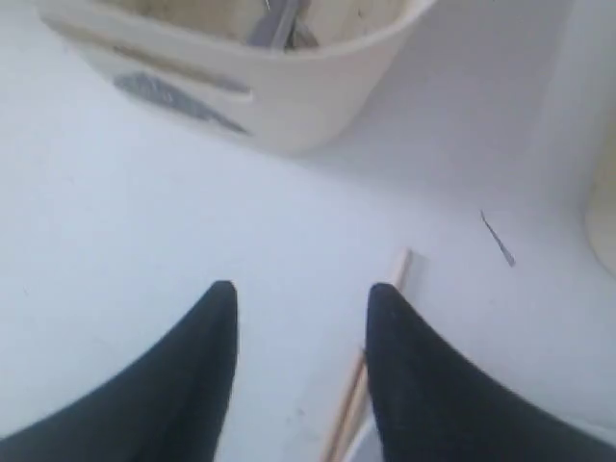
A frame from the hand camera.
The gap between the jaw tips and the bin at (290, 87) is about eight centimetres.
